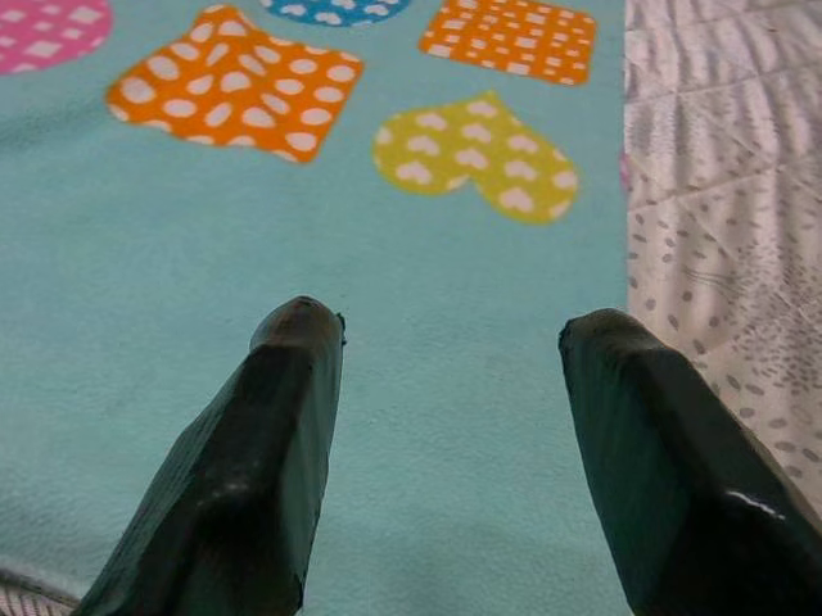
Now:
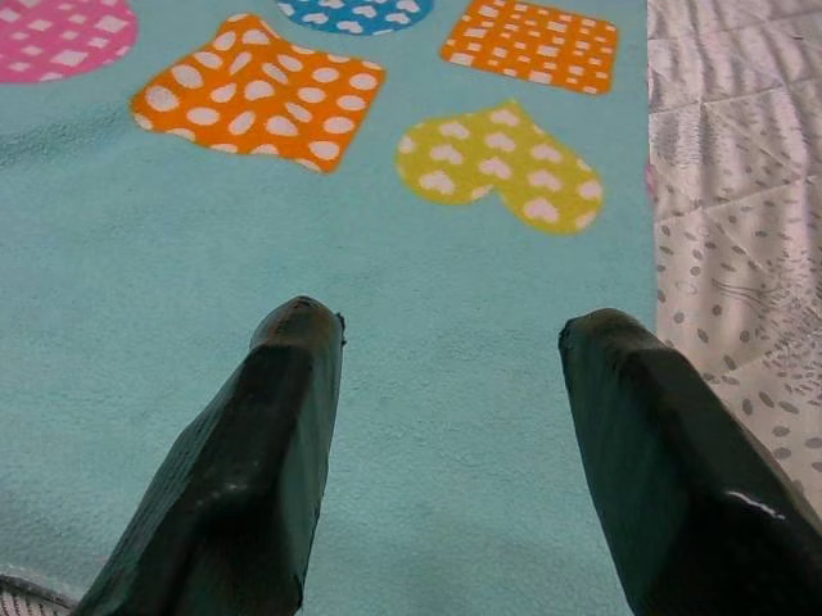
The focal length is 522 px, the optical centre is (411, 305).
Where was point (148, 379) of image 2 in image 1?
[124, 368]
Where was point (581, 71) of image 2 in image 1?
[558, 62]
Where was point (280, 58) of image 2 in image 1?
[258, 49]
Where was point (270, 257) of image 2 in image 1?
[246, 247]
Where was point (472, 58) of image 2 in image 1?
[450, 50]
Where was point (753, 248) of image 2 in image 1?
[723, 236]
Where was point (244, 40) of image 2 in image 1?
[221, 31]
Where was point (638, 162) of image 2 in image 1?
[614, 152]
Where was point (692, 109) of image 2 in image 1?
[668, 100]
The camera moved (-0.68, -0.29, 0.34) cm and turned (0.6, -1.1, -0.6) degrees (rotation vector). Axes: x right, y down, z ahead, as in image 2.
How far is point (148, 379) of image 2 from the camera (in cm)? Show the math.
Same point in image 1: (124, 368)
Lens distortion: small
Without the rotation = (124, 368) rotated by (-0.6, 1.1, 0.6) degrees = (136, 370)
Disparity in x = 136 − 148 = -12 px
Pixels from centre = 136 − 411 = -275 px
Depth = (focal length × move right − pixels from centre × move ahead) ÷ disparity = (522 × (-0.68) − (-275) × 0.34) ÷ (-12) = (-354.96 − (-93.5)) ÷ (-12) = -261.46 ÷ (-12) = 21.8 cm
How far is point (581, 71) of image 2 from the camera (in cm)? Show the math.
Same point in image 1: (558, 62)
Lens distortion: small
Without the rotation = (558, 62) rotated by (-0.6, 1.1, 0.6) degrees = (571, 69)
Disparity in x = 571 − 581 = -10 px
Pixels from centre = 571 − 411 = 160 px
Depth = (focal length × move right − pixels from centre × move ahead) ÷ disparity = (522 × (-0.68) − 160 × 0.34) ÷ (-10) = (-354.96 − 54.4) ÷ (-10) = -409.36 ÷ (-10) = 40.9 cm
